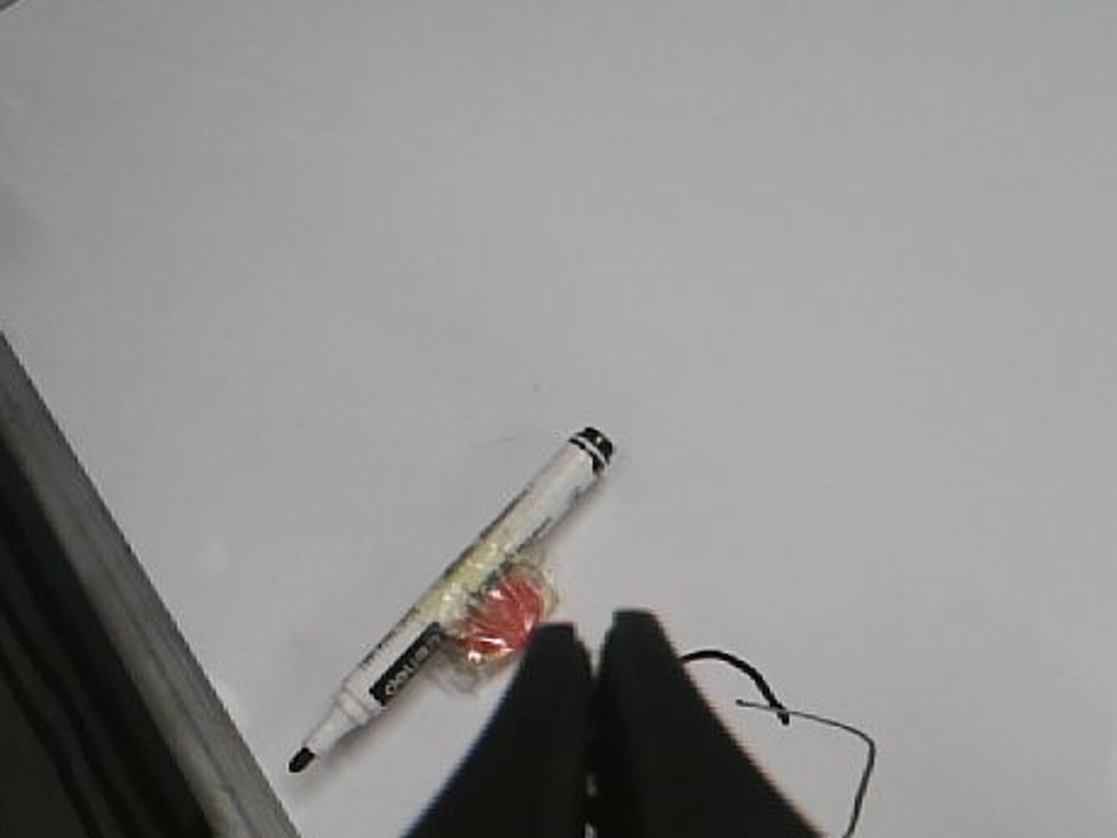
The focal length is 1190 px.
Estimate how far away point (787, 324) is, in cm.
42.4
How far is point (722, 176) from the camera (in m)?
0.472
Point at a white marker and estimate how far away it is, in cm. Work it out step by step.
Pixel: (557, 487)
Opposite edges: (291, 770), (604, 437)
Apparent size = sqrt((604 - 291)**2 + (770 - 437)**2) = 457 px
Real size ~ 14.1 cm
Distance = focal length * real size / apparent size = 1190 * 14.1 / 457 = 36.7 cm
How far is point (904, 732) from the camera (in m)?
0.335
